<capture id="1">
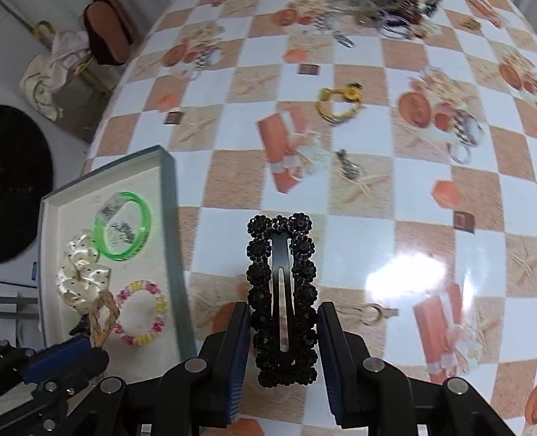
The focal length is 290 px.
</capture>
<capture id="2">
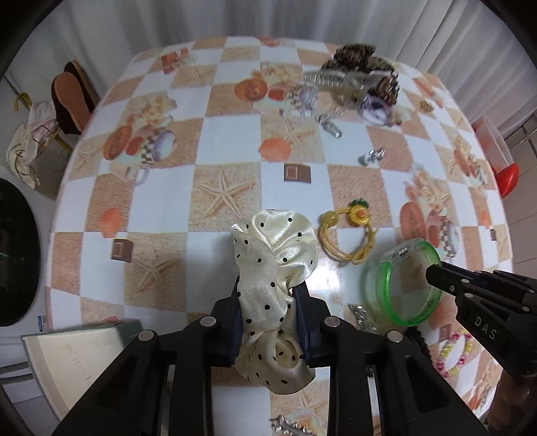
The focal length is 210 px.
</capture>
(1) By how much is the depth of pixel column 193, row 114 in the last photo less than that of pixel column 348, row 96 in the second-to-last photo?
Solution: 8.9 centimeters
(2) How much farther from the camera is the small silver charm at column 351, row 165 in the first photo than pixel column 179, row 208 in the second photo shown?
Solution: 10.2 centimeters
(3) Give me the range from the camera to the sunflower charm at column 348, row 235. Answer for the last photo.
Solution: Approx. 17.3 centimeters
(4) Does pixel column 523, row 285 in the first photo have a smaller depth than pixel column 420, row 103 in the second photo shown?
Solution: Yes
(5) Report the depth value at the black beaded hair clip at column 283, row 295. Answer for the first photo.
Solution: Approx. 11.6 centimeters
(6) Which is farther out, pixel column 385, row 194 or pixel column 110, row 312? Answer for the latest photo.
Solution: Pixel column 385, row 194
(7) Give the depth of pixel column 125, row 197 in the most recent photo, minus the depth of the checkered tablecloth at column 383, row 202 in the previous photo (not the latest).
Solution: -8.8 centimeters
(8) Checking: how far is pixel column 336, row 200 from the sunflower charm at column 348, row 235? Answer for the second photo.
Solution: Approx. 3.4 centimeters
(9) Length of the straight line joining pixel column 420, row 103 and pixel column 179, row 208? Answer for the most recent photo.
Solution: Approx. 41.9 centimeters
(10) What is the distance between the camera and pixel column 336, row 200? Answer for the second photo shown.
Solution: Approx. 18.1 centimeters
